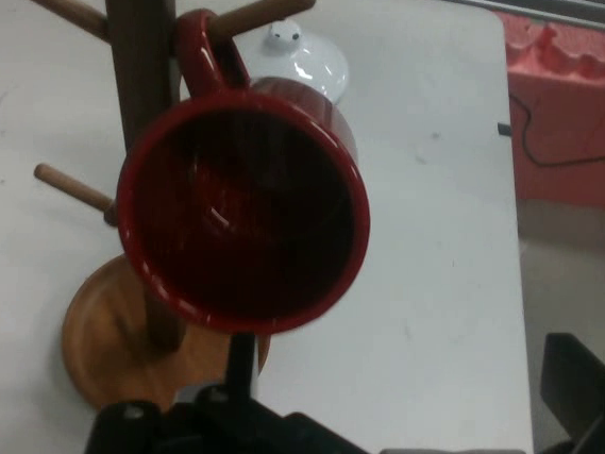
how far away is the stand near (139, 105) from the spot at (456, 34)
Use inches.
22.6
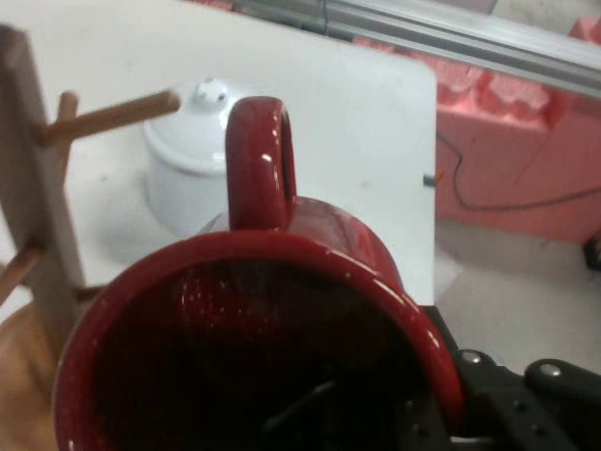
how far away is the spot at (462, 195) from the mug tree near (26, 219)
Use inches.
47.1
